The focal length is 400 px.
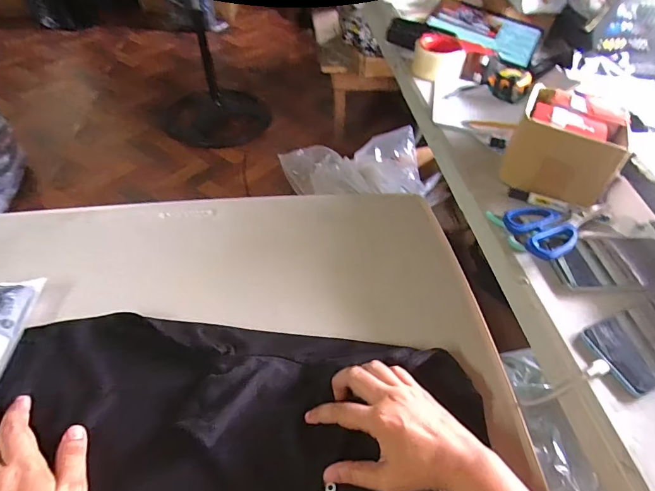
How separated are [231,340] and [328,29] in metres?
1.733

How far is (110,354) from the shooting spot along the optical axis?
0.447m

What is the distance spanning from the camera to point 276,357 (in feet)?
1.442

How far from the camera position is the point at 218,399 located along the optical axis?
407 mm

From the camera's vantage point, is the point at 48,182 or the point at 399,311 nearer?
the point at 399,311

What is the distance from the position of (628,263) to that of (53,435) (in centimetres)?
71.3

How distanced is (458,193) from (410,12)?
0.598 m

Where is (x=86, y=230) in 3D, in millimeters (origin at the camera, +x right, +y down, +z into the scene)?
(-318, -21, 568)

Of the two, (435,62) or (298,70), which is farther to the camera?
(298,70)

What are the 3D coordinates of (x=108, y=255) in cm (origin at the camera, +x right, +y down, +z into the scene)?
(-28.6, 1.3, 56.1)

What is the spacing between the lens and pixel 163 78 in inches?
95.54

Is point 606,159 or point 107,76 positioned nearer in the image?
point 606,159

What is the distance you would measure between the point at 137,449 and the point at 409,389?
0.844 ft

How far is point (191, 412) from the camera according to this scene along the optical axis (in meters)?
0.399

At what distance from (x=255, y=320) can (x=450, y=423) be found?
0.245 meters

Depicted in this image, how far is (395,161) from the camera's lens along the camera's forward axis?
1.213 m

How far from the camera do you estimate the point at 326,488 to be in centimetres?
36.9

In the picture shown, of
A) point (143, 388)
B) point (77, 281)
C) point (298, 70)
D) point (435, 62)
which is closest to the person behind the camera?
point (143, 388)

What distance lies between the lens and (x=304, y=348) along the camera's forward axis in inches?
17.65

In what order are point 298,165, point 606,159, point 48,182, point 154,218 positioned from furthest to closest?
point 48,182 > point 298,165 > point 154,218 > point 606,159

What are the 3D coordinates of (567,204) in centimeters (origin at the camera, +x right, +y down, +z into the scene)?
(32.0, -5.5, 50.3)

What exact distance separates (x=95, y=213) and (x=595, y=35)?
104.8 cm

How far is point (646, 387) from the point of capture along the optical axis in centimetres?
35.3
